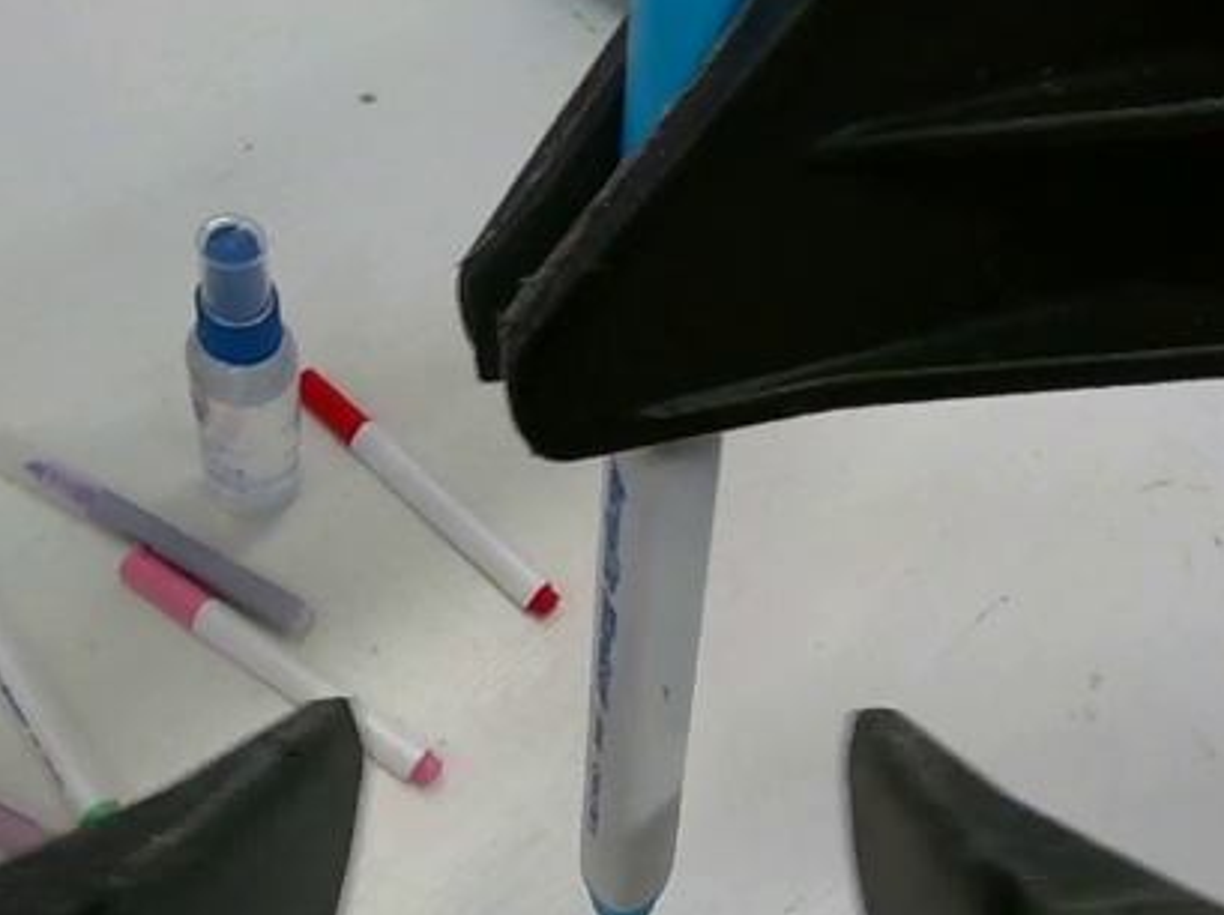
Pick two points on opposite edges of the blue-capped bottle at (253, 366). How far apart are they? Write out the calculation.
Real span ≈ 2.9 cm
Endpoints: (190, 366), (297, 366)
Apparent span = 297 - 190 = 107 px
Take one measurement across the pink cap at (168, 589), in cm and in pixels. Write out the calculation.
Real span ≈ 2.9 cm
Endpoints: (126, 560), (200, 612)
Apparent span = sqrt((200 - 126)^2 + (612 - 560)^2) = 90 px
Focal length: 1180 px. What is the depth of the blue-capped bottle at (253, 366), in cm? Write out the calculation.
Depth = focal length * real span / apparent span = 1180 * 2.9 / 107 = 32.0 cm
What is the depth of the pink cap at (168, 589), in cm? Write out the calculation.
Depth = focal length * real span / apparent span = 1180 * 2.9 / 90 = 38.0 cm
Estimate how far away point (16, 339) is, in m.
0.405
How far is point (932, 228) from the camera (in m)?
0.107
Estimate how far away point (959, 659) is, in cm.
45.5
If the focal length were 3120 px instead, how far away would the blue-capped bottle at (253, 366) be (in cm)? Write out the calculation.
Depth = focal length * real span / apparent span = 3120 * 2.9 / 107 = 84.6 cm
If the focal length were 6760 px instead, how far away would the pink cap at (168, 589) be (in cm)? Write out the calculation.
Depth = focal length * real span / apparent span = 6760 * 2.9 / 90 = 217.8 cm
